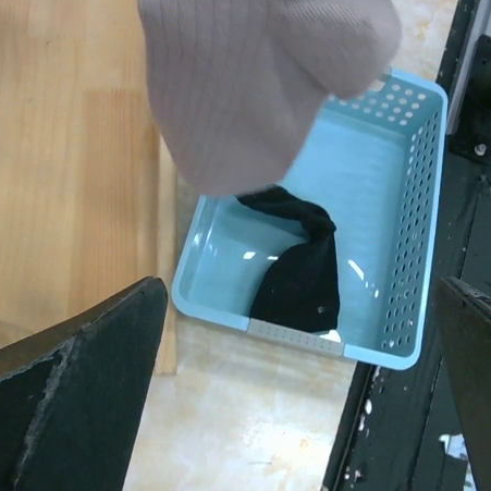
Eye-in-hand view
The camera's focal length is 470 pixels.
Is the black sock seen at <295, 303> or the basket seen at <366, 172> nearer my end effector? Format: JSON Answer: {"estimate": "black sock"}
